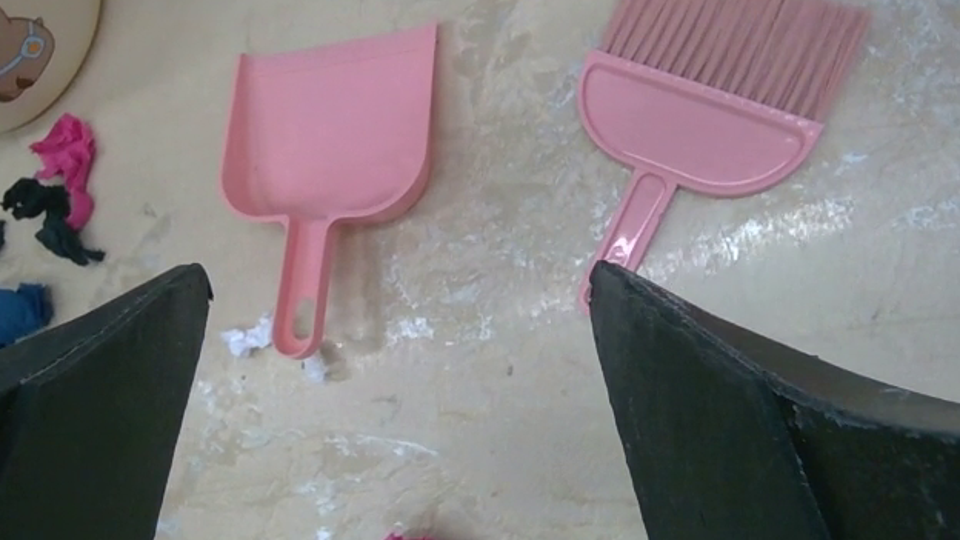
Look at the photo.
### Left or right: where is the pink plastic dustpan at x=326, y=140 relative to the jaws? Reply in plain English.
Left, that's it.

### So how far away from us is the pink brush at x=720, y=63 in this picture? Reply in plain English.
347 millimeters, roughly.

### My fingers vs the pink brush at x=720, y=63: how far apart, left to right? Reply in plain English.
Just about 170 millimeters right.

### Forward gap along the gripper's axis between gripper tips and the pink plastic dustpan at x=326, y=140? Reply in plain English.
235 millimeters along the approach axis.

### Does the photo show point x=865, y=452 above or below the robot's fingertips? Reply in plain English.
In the photo, point x=865, y=452 is below the robot's fingertips.

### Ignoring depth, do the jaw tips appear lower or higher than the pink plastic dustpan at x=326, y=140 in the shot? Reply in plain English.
The jaw tips are lower in the shot.

